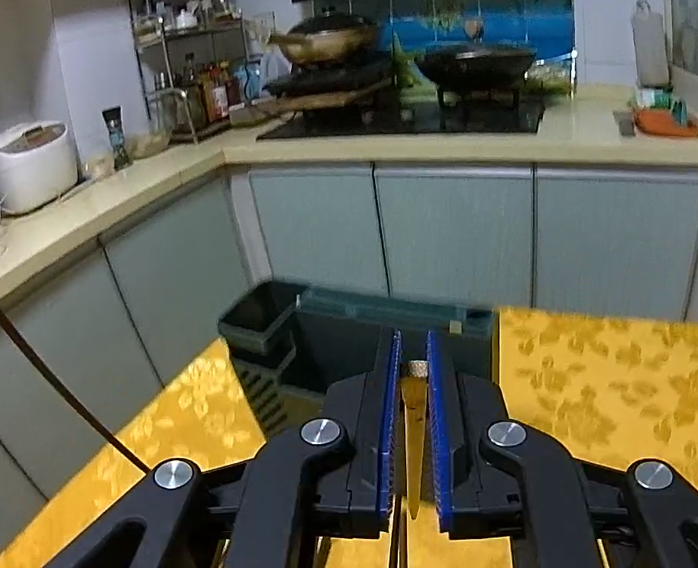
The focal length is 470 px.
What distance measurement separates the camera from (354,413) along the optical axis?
0.299ft

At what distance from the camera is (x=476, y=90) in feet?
3.575

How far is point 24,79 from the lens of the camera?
103.1 centimetres

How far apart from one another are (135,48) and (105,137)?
31.6cm

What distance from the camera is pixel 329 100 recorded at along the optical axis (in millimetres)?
1110

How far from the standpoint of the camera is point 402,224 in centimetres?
110.4

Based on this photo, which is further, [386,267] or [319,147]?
[386,267]

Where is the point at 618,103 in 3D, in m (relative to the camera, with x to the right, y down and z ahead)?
(0.772, -0.510, 1.120)

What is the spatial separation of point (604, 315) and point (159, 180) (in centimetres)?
110.7

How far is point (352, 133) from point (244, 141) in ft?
1.096

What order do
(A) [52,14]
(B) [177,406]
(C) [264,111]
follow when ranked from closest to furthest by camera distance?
1. (B) [177,406]
2. (A) [52,14]
3. (C) [264,111]

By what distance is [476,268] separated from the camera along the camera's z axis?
1.082 metres

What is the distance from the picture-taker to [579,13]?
110.7 centimetres

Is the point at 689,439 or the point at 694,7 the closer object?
the point at 689,439

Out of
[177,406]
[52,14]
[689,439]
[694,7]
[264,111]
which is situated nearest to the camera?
[689,439]

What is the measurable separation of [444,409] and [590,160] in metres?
0.920

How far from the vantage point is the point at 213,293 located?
4.176 feet

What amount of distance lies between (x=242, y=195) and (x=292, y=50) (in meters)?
0.424

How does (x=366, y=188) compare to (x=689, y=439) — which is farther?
(x=366, y=188)

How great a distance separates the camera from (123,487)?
0.424 meters

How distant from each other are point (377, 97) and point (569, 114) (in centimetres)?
58.3

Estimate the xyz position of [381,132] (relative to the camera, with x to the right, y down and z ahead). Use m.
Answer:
(0.074, -0.364, 1.094)

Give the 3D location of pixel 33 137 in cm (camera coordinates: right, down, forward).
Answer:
(-83.4, -34.0, 97.4)
